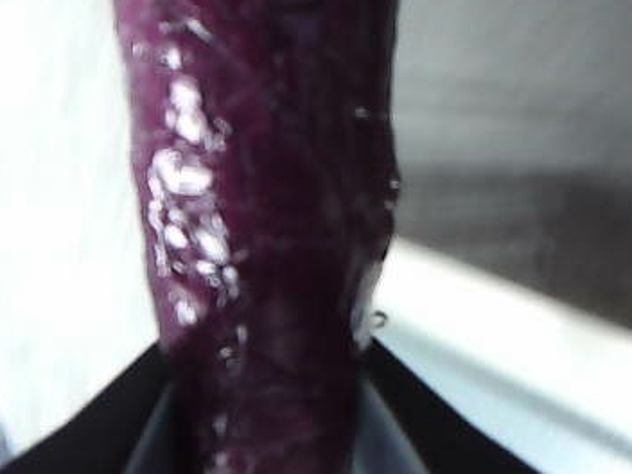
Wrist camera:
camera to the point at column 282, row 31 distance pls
83 mm

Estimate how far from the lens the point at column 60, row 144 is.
475 mm

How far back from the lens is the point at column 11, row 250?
569 mm

